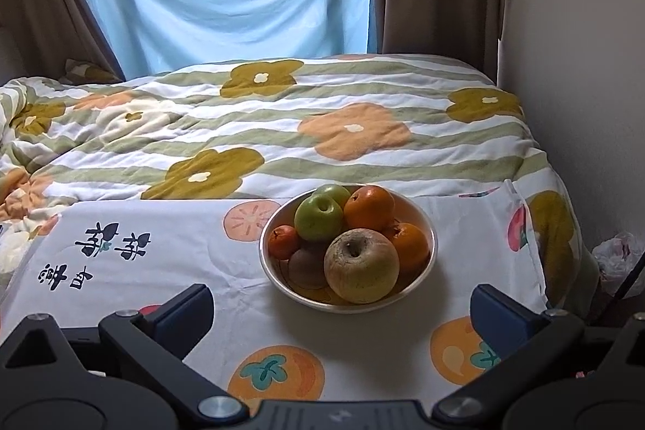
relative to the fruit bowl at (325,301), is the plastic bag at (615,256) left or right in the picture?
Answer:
right
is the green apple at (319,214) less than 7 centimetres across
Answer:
yep
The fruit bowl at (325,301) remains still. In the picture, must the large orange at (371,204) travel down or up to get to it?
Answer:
down
